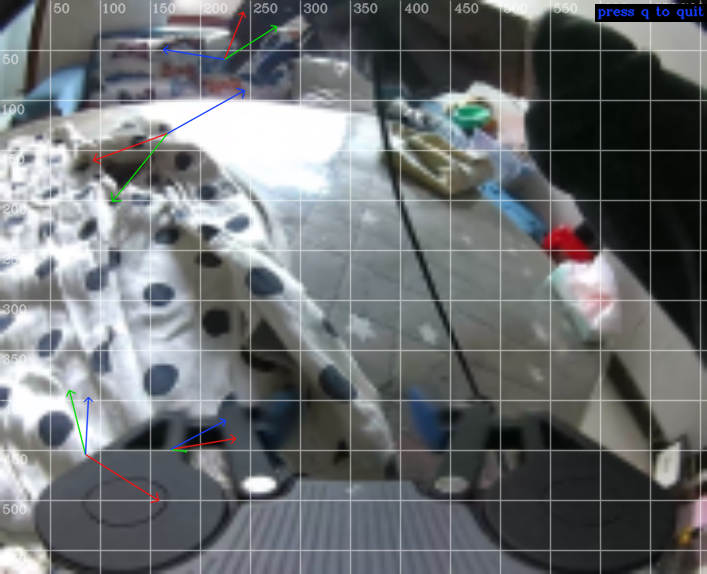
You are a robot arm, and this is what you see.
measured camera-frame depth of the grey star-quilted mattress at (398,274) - 11 inches
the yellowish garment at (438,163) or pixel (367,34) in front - Pixel (367,34)
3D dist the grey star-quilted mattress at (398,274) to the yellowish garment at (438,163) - 12 inches
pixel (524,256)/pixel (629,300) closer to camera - Pixel (524,256)
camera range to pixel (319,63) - 61 inches
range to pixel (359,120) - 23 inches
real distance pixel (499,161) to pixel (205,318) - 78 inches
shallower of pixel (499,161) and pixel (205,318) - Pixel (205,318)
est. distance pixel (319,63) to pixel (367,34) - 75 inches
